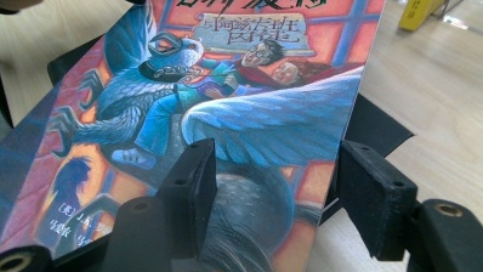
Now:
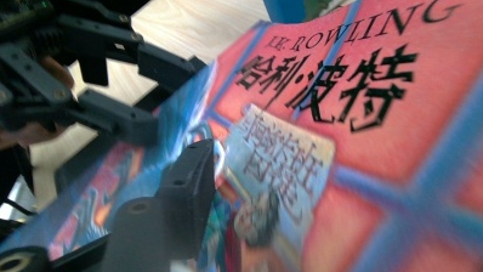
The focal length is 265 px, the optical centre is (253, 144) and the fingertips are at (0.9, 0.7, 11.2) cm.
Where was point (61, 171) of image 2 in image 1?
[56, 62]
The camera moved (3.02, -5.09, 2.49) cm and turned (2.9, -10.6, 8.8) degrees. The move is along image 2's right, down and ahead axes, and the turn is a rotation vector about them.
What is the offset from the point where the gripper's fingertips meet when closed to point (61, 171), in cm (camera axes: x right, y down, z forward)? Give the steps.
Match in image 1: (56, 62)
Lens distortion: small
With the camera's turn undone = (56, 62) rotated by (-2.9, 10.6, -8.8) degrees = (117, 108)
Disparity in y = 108 - 171 = -63 px
Pixels from centre = 108 - 144 = -36 px
Depth = (focal length · move down - pixels from centre · move ahead) / disparity = (265 · (-5.09) - (-36) · 2.49) / (-63) = (-1348.85 - (-89.64)) / (-63) = -1259.21 / (-63) = 20.0 cm
Right of the camera ≈ -14.7 cm
Down from the camera ≈ 2.1 cm
From the fingertips = (right, down, depth) - fingertips = (-14.7, 2.1, 20.0) - (0.9, 0.7, 11.2) = (-15.6, 1.4, 8.8) cm
Would the fingertips close on that exact spot? no
